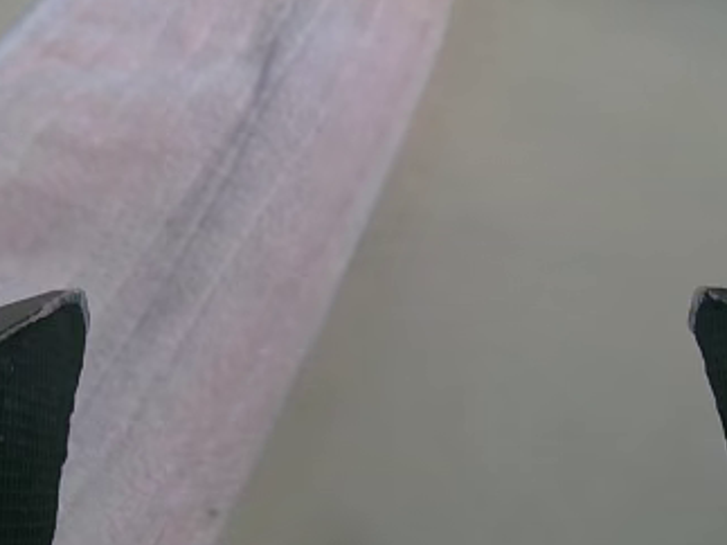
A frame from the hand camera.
what depth is the surface at (246,257) at
(1) 41 millimetres
(2) 84 millimetres
(3) 174 millimetres
3
Who is nearer to the camera, the surface at (32,447) or the towel at (196,129)?
(1) the towel at (196,129)
(2) the surface at (32,447)
2
The surface at (338,226): more than 240 millimetres from the lens or not?
(1) No
(2) Yes
1
